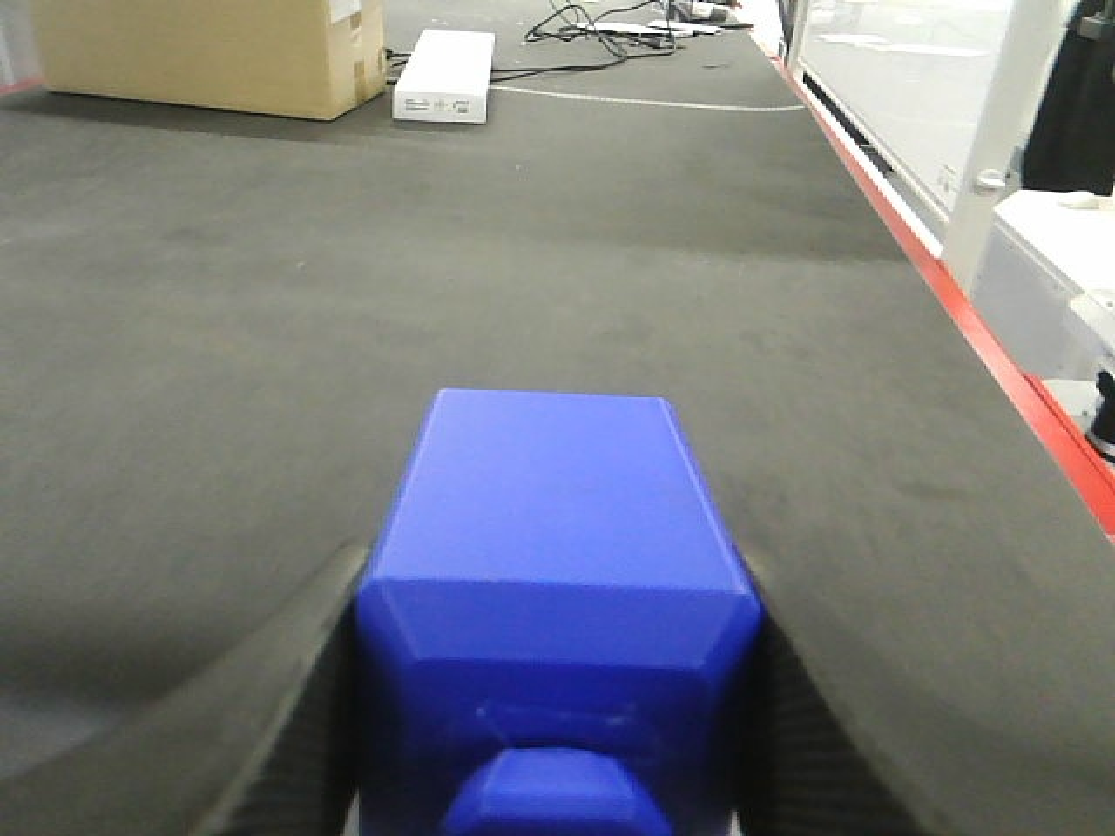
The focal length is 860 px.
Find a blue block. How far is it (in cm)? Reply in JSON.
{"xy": [554, 600], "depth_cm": 9.6}
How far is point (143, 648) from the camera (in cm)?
42.2
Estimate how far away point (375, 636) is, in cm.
9.7
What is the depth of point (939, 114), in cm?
102.8
